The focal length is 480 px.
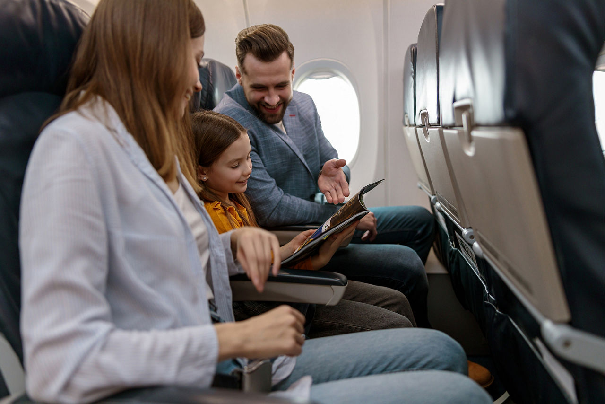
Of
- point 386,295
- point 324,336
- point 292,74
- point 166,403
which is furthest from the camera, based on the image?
point 292,74

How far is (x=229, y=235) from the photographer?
1362mm

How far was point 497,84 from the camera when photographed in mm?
765

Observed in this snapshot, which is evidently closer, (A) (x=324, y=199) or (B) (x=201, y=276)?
(B) (x=201, y=276)

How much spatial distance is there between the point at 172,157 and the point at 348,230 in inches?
35.3

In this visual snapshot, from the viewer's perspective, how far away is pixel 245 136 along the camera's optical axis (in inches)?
74.7

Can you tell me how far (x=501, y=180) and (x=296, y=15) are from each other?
3169 millimetres

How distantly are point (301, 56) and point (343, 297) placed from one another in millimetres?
2400

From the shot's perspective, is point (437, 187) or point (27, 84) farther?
point (437, 187)

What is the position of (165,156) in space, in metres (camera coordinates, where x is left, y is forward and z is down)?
(0.30, 1.04, -0.10)

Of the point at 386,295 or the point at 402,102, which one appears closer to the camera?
the point at 386,295

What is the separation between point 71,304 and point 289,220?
157 centimetres

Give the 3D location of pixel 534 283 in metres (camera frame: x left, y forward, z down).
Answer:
(-0.41, 0.84, 0.14)

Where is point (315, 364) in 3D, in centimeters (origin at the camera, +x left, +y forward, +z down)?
(-3, 121, 41)

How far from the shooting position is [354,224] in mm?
1768

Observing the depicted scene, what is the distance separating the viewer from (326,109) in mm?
4039

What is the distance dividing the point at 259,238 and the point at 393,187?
285 cm

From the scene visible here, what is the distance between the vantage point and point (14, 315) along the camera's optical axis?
0.95 metres

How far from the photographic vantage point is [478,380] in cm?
211

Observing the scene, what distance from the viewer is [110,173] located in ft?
2.83

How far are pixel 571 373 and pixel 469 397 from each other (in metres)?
0.21

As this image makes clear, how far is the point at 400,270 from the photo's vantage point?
87.4 inches

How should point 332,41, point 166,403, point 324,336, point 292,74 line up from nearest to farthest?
point 166,403 < point 324,336 < point 292,74 < point 332,41
